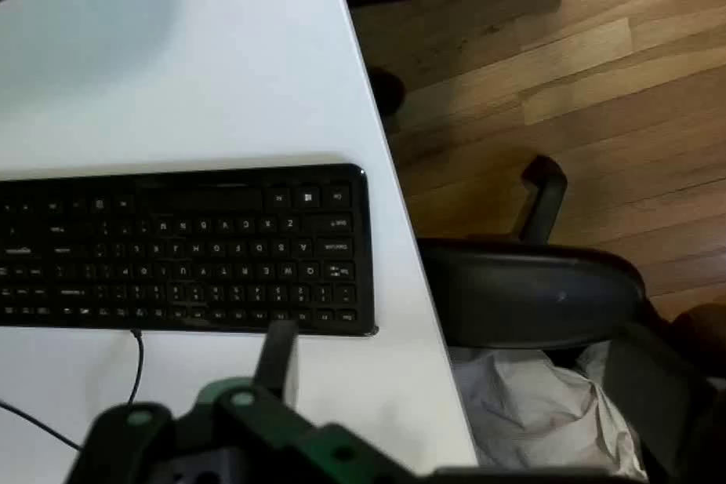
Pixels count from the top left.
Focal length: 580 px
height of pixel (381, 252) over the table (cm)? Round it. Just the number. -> 0
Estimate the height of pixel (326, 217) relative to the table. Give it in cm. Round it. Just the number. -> 2
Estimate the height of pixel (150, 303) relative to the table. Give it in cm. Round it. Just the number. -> 2
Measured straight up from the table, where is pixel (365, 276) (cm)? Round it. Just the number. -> 2
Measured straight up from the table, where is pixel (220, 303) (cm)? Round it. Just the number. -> 2
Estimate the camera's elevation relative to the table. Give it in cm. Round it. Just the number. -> 44
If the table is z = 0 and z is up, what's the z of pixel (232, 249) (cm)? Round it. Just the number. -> 2
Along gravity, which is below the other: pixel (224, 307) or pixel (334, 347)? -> pixel (334, 347)
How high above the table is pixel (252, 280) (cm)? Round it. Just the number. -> 2
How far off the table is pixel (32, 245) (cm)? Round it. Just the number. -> 2
